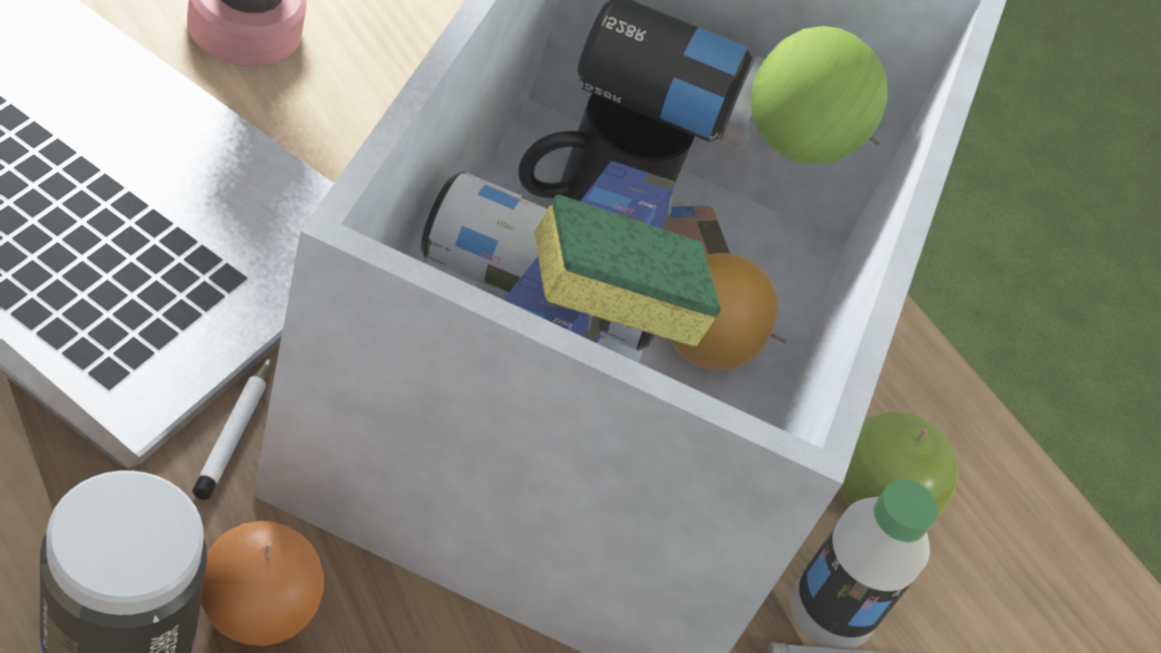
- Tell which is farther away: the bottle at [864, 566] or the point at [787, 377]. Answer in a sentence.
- The point at [787, 377] lies farther out.
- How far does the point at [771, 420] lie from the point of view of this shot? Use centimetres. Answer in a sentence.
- I'd say 102.5 cm.
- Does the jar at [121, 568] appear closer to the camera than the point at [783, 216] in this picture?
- yes
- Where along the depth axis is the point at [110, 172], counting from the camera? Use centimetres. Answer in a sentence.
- The camera is 100.5 cm from the point at [110, 172].
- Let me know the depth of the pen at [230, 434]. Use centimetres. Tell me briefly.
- Around 91.7 cm.
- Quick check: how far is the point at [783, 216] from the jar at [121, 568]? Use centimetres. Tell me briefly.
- Approximately 54.6 cm.
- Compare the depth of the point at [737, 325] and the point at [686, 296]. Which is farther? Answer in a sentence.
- The point at [737, 325] is farther.
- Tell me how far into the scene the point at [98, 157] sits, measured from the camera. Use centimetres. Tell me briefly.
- 101.0 cm, roughly.
